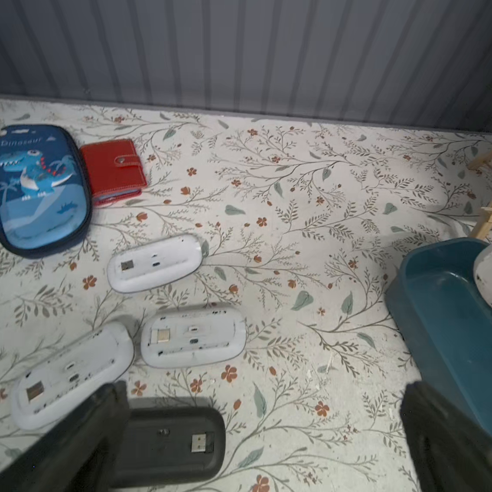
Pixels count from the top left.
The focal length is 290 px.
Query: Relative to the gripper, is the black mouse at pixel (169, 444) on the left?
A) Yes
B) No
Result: A
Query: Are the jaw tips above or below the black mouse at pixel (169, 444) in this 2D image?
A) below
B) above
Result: B
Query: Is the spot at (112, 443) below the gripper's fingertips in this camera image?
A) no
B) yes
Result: B
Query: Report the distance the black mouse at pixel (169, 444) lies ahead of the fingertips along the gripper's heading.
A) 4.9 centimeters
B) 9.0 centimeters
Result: B
